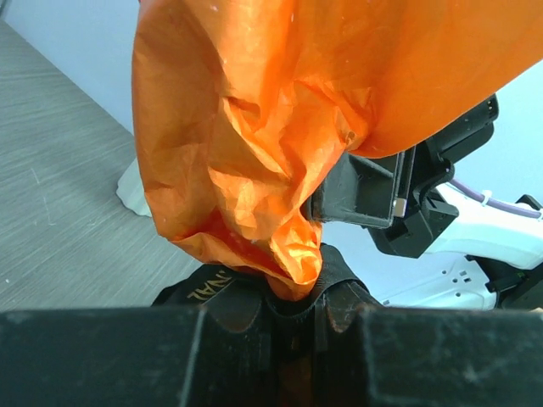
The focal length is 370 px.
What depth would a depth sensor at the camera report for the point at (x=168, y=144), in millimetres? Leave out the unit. 93
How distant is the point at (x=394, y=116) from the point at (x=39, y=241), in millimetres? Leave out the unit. 476
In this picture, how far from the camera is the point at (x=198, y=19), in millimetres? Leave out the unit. 74
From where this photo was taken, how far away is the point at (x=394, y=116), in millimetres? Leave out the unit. 93
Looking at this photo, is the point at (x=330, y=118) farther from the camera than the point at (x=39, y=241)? no
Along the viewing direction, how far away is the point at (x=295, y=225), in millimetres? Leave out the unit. 93
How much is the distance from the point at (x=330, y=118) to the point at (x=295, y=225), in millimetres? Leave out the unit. 28
